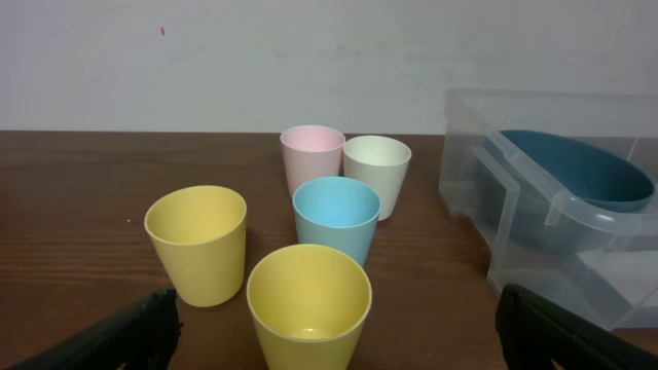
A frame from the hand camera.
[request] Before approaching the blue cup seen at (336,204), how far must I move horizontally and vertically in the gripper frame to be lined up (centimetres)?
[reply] 0.5 cm right; 8.5 cm down
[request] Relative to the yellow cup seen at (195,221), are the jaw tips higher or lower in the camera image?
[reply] Lower
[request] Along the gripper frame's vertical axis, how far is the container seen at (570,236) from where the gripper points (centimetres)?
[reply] 6.6 cm down
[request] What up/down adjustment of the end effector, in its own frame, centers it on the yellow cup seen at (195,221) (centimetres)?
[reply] 8.5 cm down
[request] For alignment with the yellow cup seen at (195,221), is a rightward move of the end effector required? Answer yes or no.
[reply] No
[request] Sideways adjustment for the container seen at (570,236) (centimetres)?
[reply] 17.2 cm right
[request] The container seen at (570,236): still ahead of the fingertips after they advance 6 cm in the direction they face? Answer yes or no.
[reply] Yes
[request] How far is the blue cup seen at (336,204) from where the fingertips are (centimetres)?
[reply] 22.8 cm
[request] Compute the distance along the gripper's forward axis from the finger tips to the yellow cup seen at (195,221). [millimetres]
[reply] 178 mm
